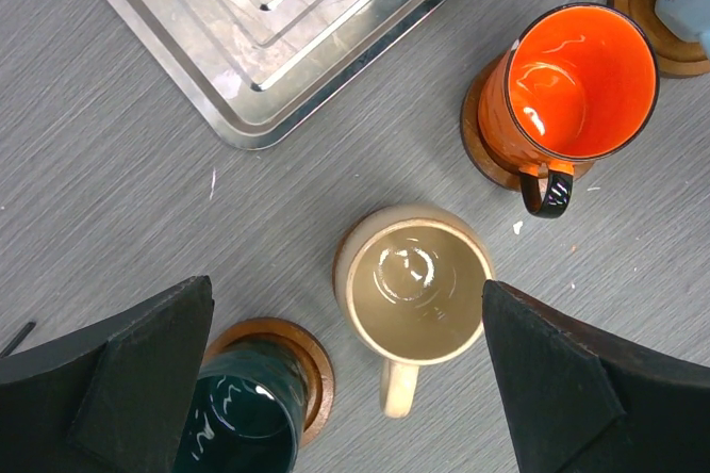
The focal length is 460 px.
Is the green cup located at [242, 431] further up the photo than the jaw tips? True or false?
false
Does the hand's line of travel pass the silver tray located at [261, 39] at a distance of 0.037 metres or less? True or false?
false
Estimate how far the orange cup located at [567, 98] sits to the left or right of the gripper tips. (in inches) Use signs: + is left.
-6.4
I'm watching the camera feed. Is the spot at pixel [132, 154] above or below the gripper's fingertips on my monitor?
above
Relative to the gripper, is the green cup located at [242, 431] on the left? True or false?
true
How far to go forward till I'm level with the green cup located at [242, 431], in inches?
1.1
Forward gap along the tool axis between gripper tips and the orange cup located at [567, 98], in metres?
0.212
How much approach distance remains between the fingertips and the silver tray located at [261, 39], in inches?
10.4
